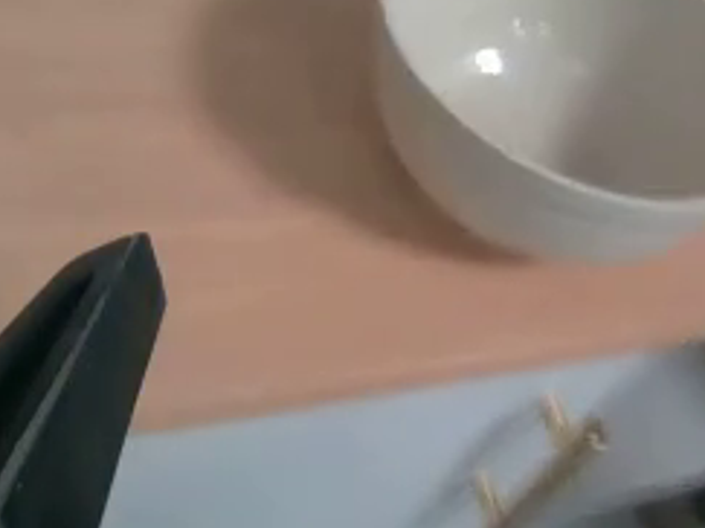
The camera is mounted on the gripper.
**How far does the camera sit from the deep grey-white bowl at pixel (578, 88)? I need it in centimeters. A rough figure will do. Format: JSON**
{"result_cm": 36}

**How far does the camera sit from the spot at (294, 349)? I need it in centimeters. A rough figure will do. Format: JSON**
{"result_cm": 26}

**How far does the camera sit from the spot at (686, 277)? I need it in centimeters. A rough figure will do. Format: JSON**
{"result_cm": 32}

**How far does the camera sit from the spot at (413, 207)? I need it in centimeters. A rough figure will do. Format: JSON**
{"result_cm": 31}

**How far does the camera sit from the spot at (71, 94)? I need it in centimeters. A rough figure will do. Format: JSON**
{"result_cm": 30}

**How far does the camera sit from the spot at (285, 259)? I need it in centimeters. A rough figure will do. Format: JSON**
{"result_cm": 28}

